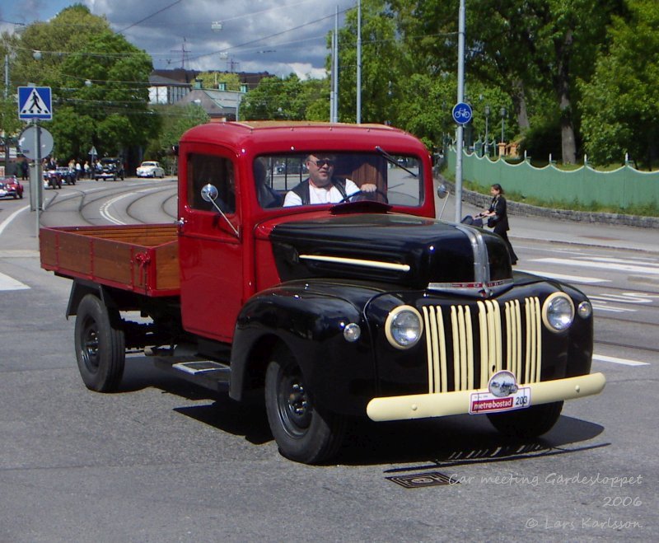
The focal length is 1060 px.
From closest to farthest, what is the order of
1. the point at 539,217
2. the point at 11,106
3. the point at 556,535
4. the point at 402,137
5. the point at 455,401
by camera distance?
the point at 556,535, the point at 455,401, the point at 402,137, the point at 539,217, the point at 11,106

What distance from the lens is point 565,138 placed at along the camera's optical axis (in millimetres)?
47344

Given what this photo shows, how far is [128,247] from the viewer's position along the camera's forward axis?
8242mm

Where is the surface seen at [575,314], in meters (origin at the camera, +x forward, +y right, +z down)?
(6.49, 1.50, 0.26)

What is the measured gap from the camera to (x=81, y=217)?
35.0m

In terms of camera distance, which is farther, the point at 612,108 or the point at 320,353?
the point at 612,108

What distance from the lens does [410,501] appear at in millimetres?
5602

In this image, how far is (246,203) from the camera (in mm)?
7176

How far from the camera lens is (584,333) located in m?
6.55

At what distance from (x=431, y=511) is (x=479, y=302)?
1.31m

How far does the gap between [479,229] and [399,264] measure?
72 cm

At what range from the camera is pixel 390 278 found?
6.27m

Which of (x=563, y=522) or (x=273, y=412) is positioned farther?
(x=273, y=412)

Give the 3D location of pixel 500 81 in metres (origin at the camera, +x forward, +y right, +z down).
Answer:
(53.00, 8.53, -9.49)

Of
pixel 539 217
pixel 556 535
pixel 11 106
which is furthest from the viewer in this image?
pixel 11 106

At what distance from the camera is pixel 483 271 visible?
627 centimetres

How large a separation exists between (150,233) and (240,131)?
3.54 m

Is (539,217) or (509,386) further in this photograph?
(539,217)

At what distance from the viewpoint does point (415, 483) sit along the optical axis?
5969 millimetres

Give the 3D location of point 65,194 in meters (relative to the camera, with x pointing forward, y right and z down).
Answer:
(54.16, -13.46, -3.95)

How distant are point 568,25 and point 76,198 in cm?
2360

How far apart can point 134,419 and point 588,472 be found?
333cm

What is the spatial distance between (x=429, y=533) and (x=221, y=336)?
282cm
